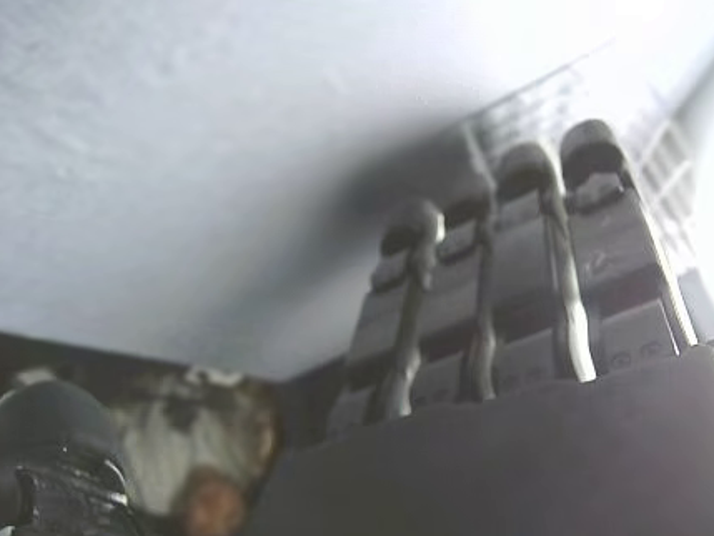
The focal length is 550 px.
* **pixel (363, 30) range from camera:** 277mm
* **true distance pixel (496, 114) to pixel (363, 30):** 155mm
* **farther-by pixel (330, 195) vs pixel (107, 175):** 119mm
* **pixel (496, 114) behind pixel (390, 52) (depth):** 101mm
